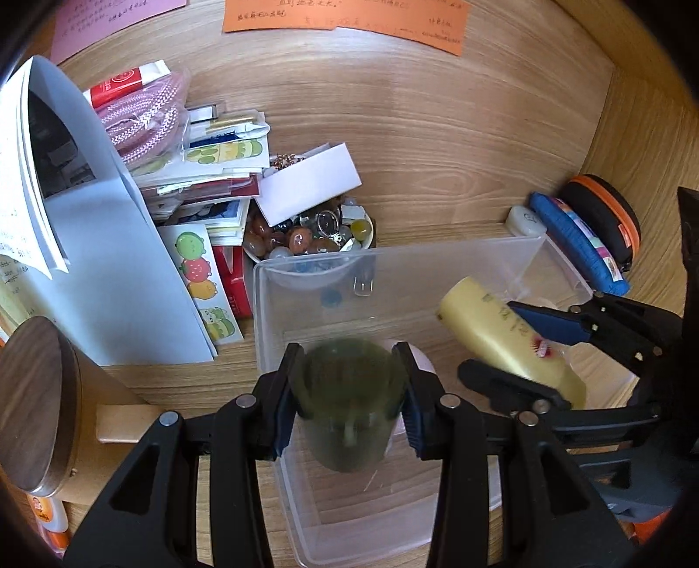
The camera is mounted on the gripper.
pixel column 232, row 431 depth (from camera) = 6.2 centimeters.
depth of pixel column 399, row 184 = 25.3 centimeters.
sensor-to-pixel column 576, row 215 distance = 26.6 centimeters.
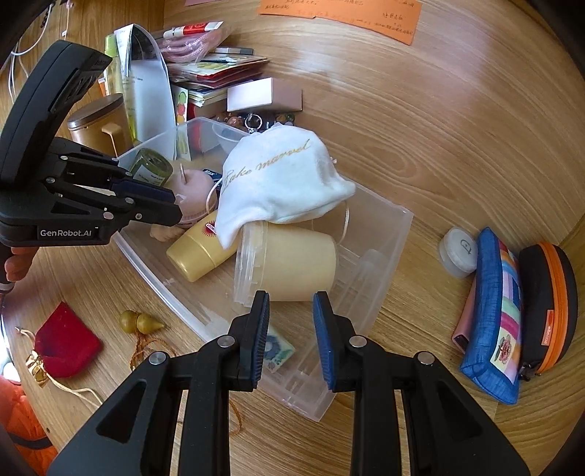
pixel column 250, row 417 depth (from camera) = 12.2 centimeters.
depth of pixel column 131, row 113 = 27.0 centimeters.
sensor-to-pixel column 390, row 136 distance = 22.8 centimeters.
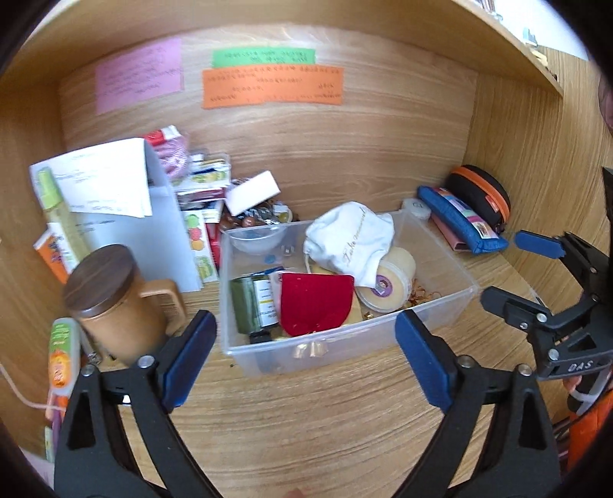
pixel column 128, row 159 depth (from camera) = 13.2 centimeters.
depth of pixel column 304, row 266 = 31.1 centimeters.
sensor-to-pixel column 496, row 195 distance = 29.9 centimeters.
